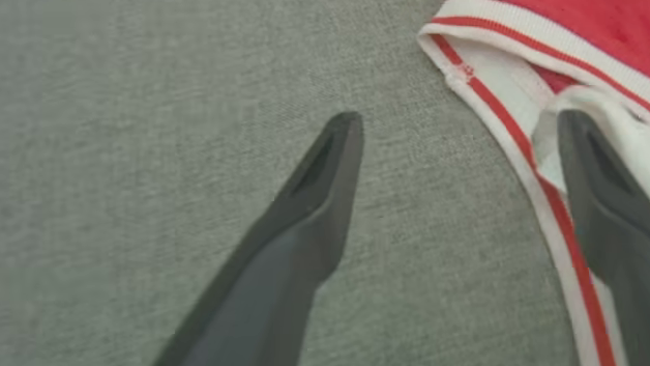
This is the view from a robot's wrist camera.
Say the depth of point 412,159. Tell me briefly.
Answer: It's 14.6 cm away.
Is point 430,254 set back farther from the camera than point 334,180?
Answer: Yes
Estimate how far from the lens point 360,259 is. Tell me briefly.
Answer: Approximately 13.9 cm.
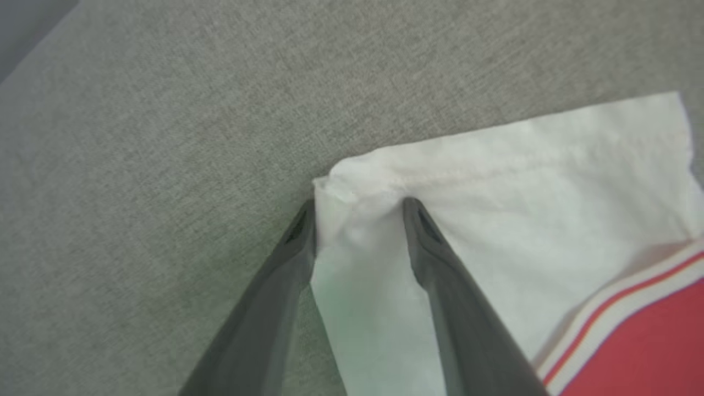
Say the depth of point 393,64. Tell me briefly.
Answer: It's 8.9 cm away.
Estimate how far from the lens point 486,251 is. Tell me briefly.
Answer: Approximately 9.7 cm.
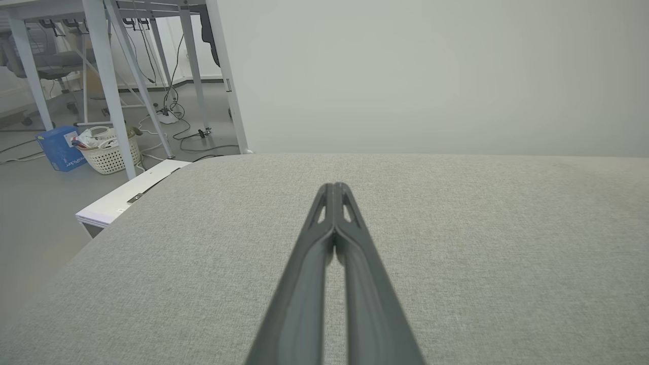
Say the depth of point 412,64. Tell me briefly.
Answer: It's 57.6 cm away.
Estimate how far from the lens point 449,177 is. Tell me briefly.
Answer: Approximately 37.2 cm.
